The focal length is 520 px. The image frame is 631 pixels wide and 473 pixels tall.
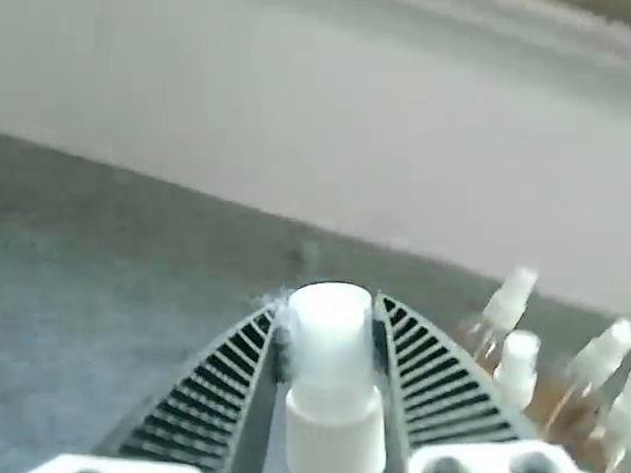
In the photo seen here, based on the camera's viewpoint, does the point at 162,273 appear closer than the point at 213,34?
Yes

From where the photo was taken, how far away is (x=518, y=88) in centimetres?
56.3

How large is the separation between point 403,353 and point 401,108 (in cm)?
52.7

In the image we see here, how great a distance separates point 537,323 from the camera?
0.619 metres

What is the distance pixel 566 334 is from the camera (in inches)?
24.17

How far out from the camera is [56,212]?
56.7 centimetres

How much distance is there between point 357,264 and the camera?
632 millimetres

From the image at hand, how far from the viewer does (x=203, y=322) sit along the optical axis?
1.617 feet

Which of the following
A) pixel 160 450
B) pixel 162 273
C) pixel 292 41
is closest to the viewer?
pixel 160 450

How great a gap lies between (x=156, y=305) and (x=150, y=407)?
41.9 cm

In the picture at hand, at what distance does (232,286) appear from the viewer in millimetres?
542

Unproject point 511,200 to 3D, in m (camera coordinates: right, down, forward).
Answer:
(0.236, -0.043, 0.632)

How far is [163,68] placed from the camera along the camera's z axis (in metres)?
0.624

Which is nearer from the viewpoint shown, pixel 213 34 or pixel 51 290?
pixel 51 290

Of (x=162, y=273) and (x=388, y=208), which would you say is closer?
(x=162, y=273)

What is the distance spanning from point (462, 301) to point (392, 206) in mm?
145

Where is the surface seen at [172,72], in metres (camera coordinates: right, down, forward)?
(-0.170, -0.196, 0.625)

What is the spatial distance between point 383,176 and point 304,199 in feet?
0.351

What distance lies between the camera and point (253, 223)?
0.642 meters

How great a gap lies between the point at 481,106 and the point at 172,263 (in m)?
0.377

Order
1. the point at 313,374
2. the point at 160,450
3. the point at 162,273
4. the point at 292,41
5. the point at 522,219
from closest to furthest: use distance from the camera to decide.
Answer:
the point at 160,450 < the point at 313,374 < the point at 162,273 < the point at 292,41 < the point at 522,219

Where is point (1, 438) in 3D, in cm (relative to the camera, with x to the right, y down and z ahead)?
(-21.6, 13.9, 35.9)

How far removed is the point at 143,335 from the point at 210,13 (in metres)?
0.357
